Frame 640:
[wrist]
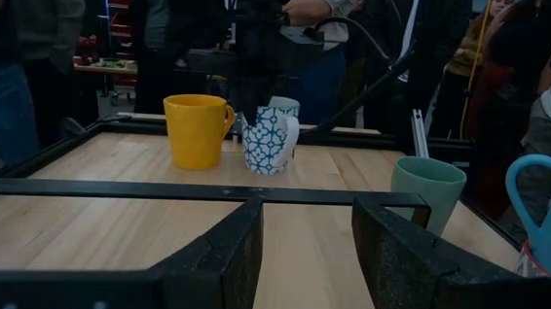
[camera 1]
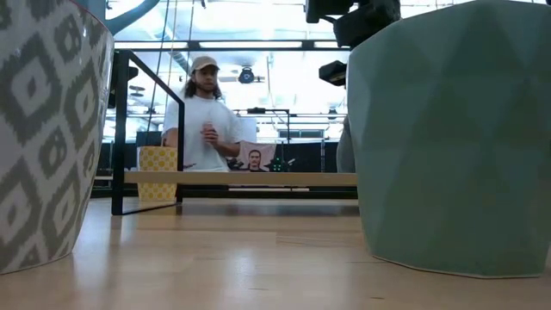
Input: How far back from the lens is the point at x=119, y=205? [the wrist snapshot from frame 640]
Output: 44.4 centimetres
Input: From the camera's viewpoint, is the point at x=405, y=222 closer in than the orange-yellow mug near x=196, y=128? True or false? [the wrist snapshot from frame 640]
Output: true
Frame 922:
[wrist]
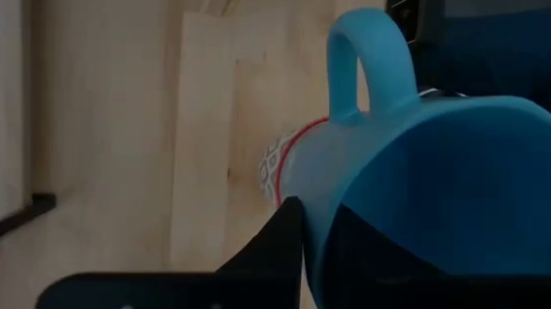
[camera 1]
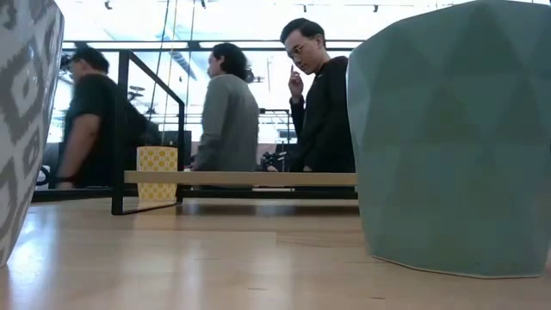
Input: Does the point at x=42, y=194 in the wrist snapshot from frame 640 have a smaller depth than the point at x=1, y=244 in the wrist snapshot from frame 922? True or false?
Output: true
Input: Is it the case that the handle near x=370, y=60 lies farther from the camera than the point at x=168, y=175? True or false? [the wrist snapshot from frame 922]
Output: false
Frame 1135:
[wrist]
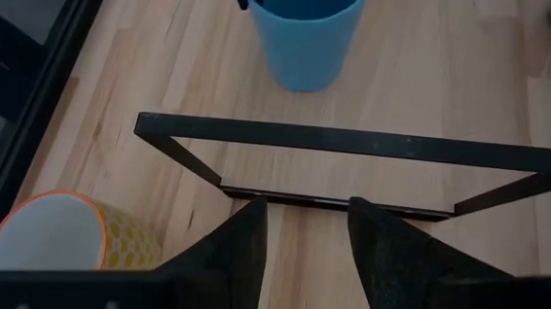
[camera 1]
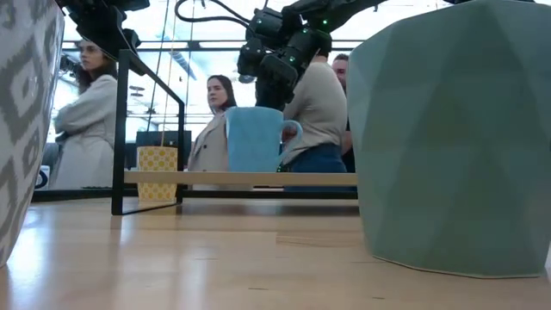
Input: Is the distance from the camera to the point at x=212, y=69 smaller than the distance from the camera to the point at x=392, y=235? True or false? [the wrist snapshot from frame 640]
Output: false
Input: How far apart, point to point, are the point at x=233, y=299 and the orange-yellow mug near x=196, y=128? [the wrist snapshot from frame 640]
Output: 43.9 centimetres
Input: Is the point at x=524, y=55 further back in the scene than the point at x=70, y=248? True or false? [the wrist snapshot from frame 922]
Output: true
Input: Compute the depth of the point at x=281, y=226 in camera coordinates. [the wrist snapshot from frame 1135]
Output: 30.5 centimetres
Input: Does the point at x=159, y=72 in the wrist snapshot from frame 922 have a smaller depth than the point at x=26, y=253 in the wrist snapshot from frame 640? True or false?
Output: true
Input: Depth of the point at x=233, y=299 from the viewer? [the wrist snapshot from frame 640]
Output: 6.6 centimetres
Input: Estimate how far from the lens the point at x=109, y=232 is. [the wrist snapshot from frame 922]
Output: 26.6 centimetres
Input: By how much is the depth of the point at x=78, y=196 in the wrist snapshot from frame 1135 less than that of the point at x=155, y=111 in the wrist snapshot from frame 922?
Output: 4.8 centimetres
